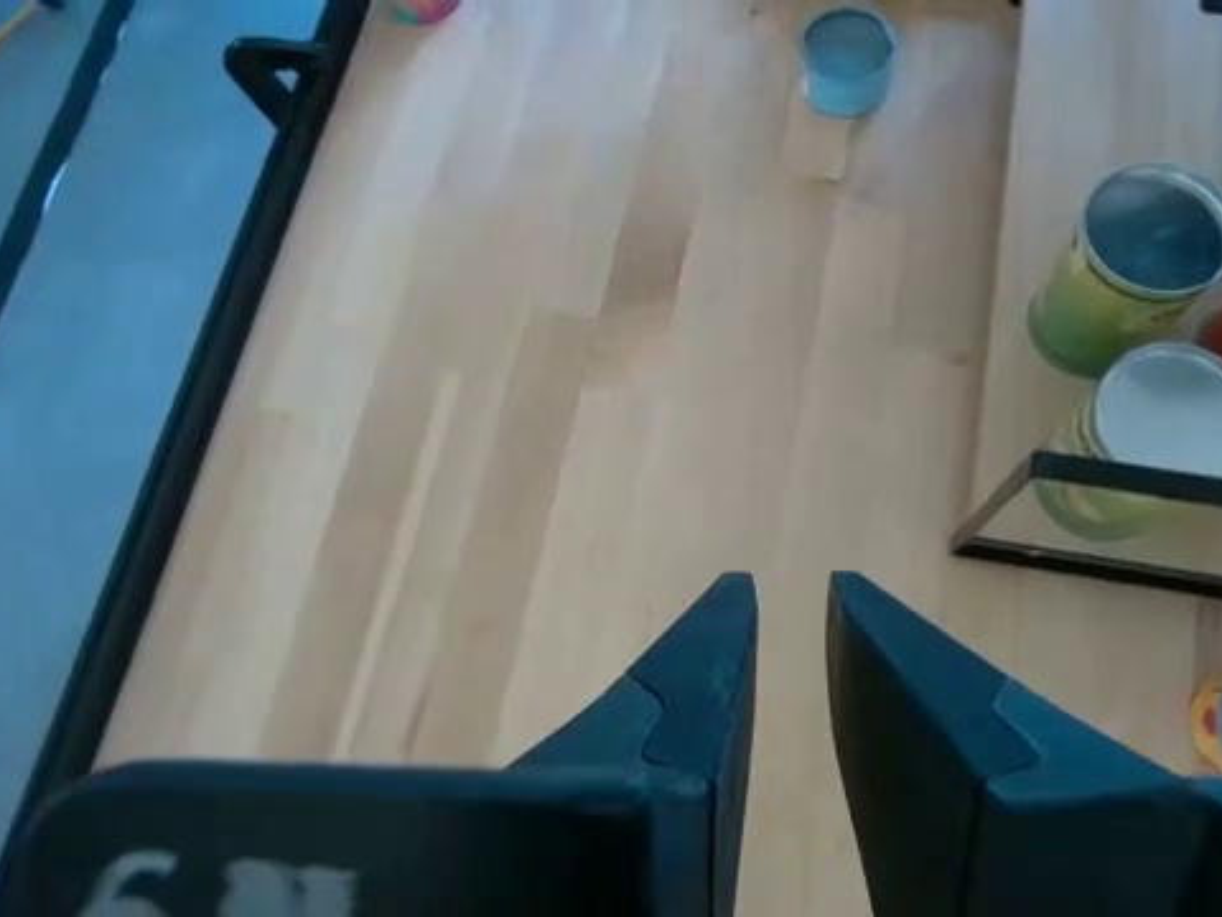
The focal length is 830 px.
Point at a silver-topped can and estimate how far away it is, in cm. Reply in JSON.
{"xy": [1169, 416], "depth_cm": 34.9}
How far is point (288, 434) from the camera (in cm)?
53.7
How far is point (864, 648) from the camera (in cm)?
8.4
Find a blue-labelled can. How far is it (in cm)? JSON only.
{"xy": [846, 47], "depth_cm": 54.9}
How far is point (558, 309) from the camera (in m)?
0.545
